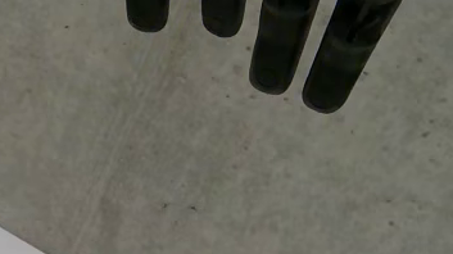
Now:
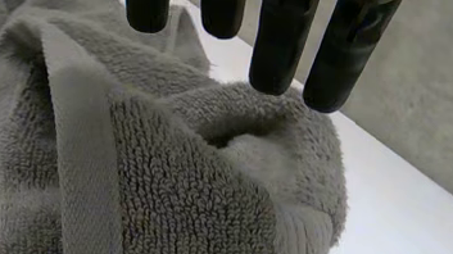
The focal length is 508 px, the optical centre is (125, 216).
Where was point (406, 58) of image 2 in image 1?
[130, 232]
